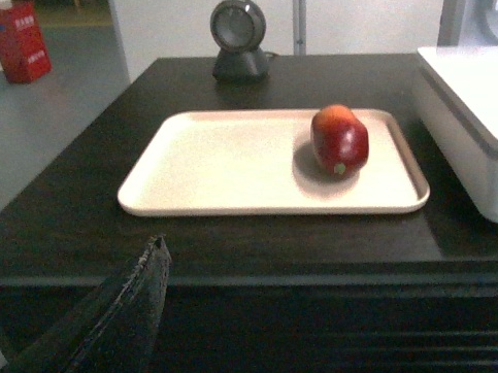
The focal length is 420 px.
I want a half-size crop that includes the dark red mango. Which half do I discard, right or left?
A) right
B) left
B) left
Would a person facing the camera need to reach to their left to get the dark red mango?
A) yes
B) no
A) yes
